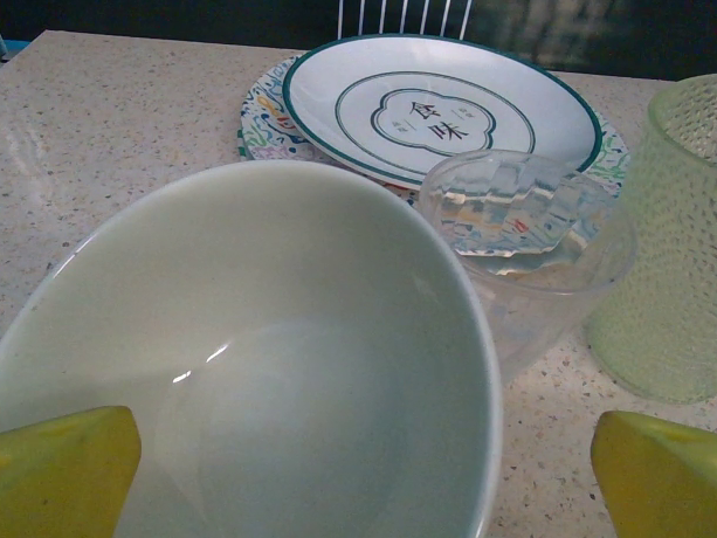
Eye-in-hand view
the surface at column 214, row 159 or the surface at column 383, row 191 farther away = The surface at column 214, row 159
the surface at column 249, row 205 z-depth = 11 centimeters
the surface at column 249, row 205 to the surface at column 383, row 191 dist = 3 centimeters
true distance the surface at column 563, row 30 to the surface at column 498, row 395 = 44 centimeters
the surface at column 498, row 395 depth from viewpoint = 7 centimeters
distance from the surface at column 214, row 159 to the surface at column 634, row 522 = 28 centimeters
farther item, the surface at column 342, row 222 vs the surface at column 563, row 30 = The surface at column 563, row 30
